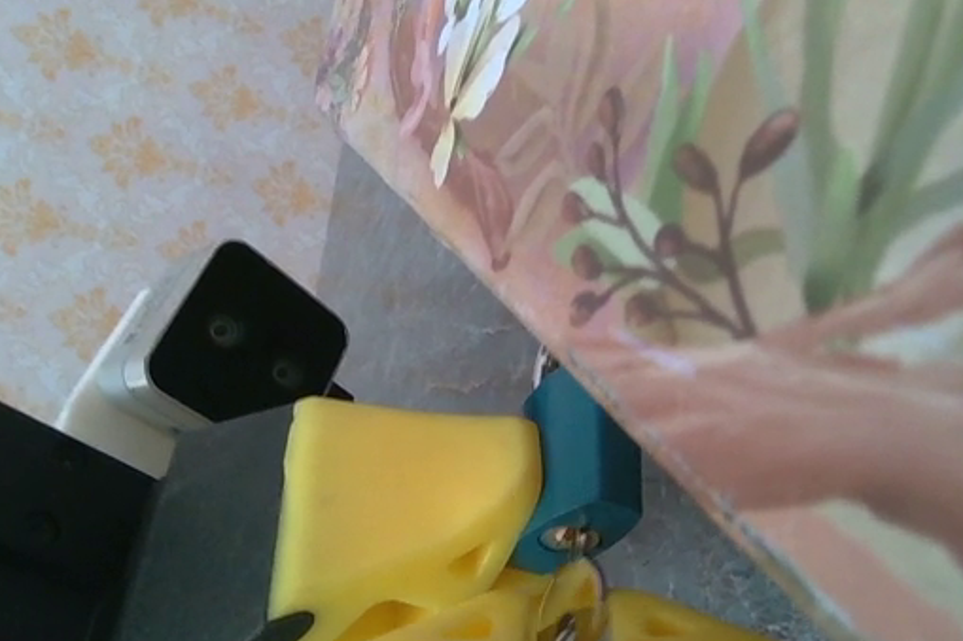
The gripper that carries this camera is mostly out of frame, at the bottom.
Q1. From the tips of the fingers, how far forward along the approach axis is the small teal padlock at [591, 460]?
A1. 1.5 centimeters

